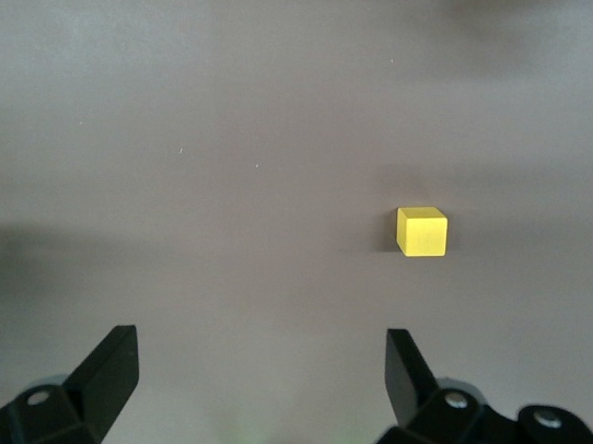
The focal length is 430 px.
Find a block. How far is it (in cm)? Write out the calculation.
Position in the image: (420, 228)
Edges: (397, 231), (446, 231)
Span in the image = 446 - 397 = 49 px
Real span ≈ 5.9 cm
Depth = focal length * real span / span in the image = 430 * 5.9 / 49 = 51.8 cm
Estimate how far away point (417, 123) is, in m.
0.529
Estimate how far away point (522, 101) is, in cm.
51.9
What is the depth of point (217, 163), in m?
0.547
